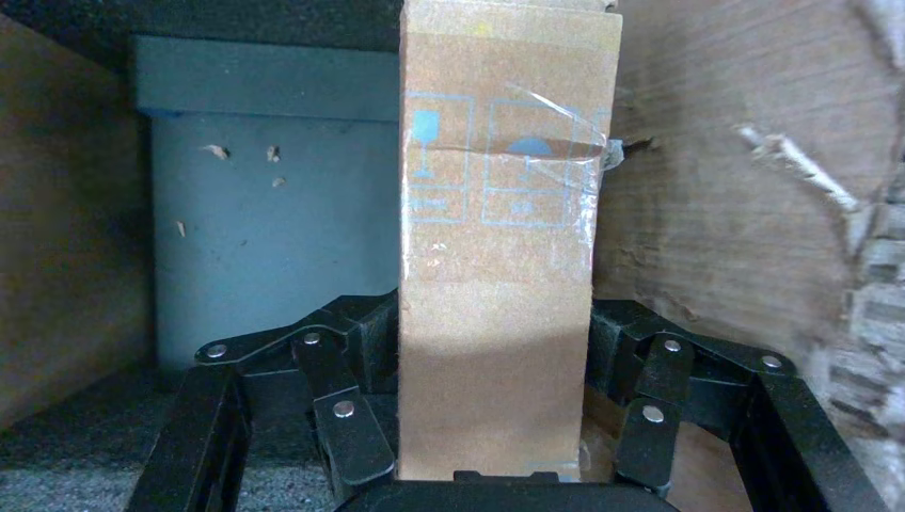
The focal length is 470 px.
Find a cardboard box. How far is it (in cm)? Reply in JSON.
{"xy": [507, 61], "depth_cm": 11.4}
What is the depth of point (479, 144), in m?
0.117
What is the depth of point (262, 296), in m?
0.308
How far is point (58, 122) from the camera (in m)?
0.254
